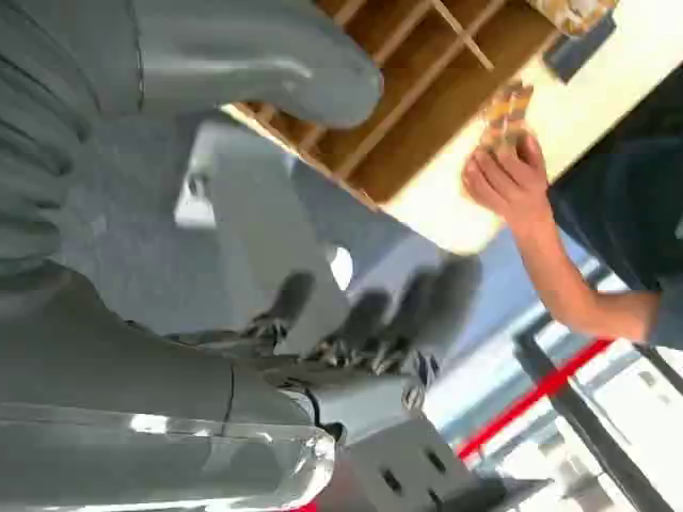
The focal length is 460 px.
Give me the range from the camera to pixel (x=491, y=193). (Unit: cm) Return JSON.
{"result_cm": 50.4}
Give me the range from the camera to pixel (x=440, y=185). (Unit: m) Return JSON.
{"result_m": 0.508}
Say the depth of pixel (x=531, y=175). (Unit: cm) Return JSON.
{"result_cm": 48.7}
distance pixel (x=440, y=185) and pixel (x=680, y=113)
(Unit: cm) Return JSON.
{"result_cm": 56.2}
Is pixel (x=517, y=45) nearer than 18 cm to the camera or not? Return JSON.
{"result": false}
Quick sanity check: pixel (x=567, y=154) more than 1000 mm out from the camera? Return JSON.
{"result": false}
